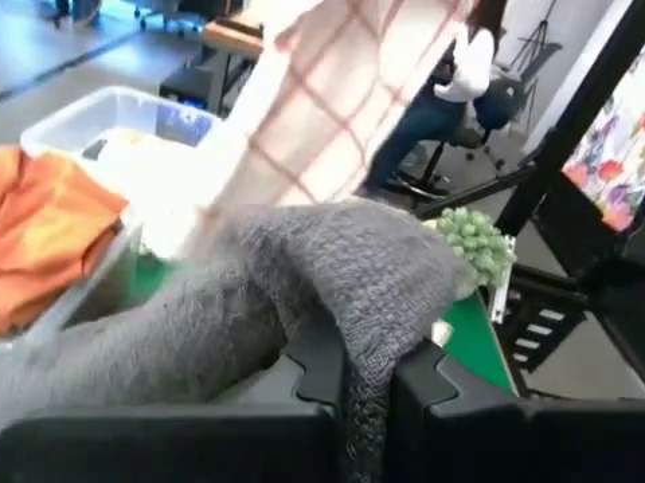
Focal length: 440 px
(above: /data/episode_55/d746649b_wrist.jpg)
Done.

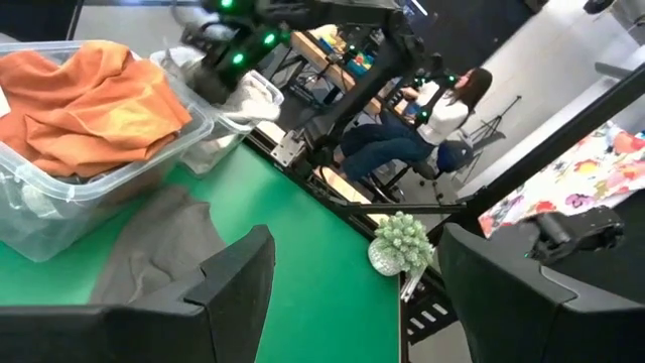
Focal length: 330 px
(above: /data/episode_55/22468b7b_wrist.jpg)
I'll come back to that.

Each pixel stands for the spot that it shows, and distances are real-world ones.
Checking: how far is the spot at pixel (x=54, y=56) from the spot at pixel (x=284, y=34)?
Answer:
30.4 centimeters
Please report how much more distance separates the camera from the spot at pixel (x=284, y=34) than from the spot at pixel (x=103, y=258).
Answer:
8.7 centimeters
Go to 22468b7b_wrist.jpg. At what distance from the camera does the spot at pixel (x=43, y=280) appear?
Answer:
37.3 centimeters
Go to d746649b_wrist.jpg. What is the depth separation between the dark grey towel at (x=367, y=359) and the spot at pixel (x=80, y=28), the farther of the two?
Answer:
340.0 centimeters
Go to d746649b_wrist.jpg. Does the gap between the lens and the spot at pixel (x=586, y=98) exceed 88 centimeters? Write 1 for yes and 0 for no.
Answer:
0
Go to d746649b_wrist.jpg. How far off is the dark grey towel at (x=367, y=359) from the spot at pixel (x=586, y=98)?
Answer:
73.9 centimeters
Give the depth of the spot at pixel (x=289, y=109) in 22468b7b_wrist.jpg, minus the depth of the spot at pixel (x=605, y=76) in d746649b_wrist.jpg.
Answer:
205.6 centimeters
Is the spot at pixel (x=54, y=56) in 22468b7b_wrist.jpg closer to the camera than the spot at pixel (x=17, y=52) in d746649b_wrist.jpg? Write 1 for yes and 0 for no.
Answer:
1
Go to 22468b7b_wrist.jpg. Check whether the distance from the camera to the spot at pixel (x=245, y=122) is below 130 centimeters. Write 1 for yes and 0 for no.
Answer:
1
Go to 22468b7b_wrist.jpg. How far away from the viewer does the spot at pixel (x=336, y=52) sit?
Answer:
202.1 centimeters
